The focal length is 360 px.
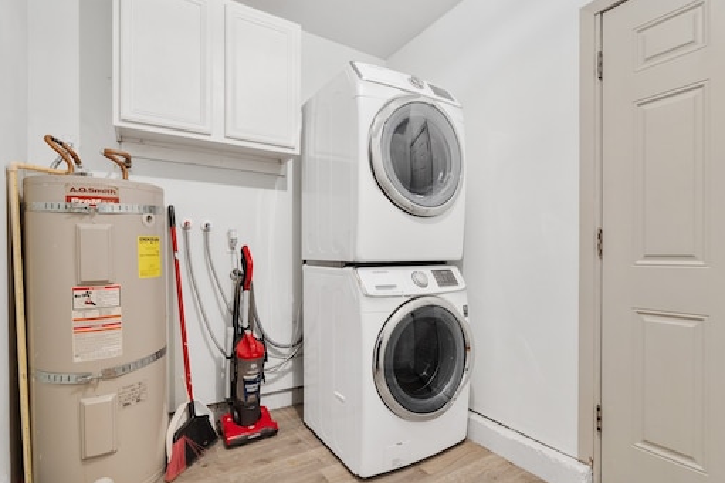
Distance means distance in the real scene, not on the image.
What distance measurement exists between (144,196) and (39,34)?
1.12m

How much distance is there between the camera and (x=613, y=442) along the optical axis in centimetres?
145

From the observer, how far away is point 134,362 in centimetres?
149

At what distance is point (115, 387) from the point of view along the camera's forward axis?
1.45m

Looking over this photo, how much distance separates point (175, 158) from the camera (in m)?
2.08

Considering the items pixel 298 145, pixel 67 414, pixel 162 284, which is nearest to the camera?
pixel 67 414

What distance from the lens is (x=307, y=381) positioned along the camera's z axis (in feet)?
6.76

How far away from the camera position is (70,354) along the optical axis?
1.38m

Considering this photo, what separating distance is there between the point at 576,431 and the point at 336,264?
4.45ft

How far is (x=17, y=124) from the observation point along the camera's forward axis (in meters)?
1.62

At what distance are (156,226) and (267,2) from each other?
1.59 metres

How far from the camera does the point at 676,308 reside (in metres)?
1.31

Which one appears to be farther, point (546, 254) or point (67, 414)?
point (546, 254)

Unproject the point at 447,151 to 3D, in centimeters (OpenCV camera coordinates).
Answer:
(45, -47, 189)

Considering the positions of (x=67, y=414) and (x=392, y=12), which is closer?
(x=67, y=414)

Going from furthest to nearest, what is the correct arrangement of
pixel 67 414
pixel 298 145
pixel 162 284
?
pixel 298 145 > pixel 162 284 > pixel 67 414

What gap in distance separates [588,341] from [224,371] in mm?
1991

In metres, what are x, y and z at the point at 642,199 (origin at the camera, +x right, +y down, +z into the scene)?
(1.11, -0.16, 1.41)

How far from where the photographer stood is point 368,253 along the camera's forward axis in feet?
5.46

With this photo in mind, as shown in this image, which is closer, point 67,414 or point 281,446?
point 67,414

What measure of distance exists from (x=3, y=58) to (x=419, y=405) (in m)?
2.26

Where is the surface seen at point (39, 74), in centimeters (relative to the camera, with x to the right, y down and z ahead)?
(-162, -83, 184)

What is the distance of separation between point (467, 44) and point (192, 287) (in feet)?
7.28
